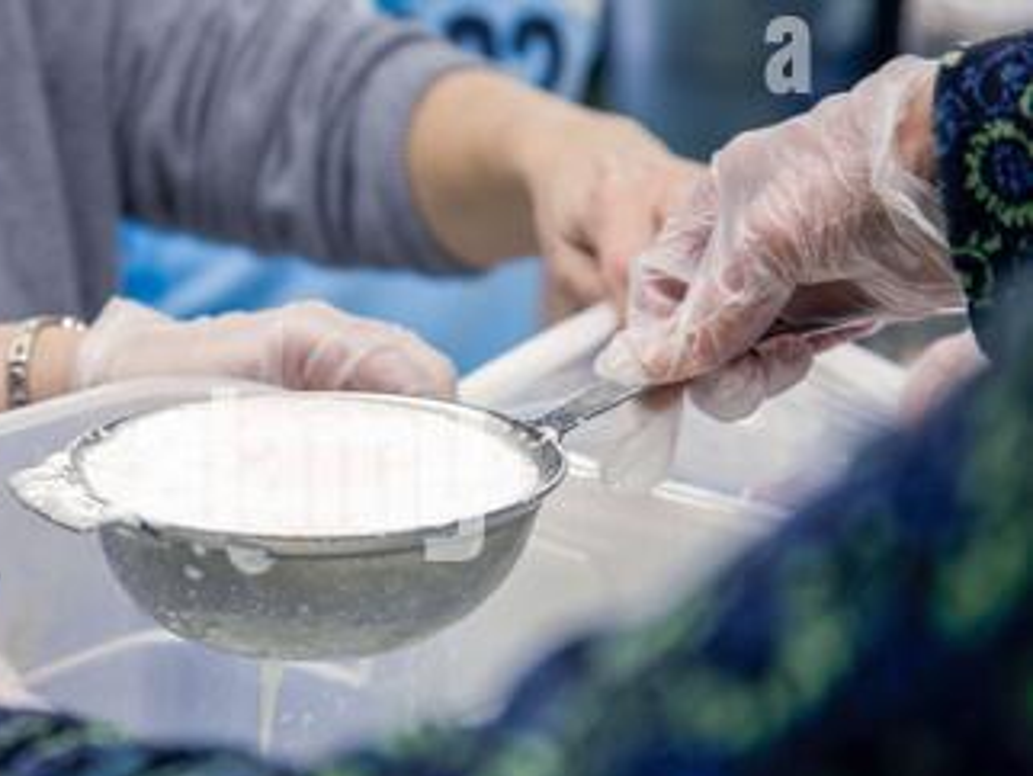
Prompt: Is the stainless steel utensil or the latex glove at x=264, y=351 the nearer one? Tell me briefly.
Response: The stainless steel utensil.

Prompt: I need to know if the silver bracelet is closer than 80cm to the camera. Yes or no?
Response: no

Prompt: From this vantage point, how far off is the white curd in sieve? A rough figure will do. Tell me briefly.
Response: Maybe 108cm.

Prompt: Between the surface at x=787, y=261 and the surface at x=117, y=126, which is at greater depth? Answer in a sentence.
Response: The surface at x=117, y=126 is further away.

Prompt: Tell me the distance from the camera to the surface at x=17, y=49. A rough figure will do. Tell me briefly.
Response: 152cm, roughly.

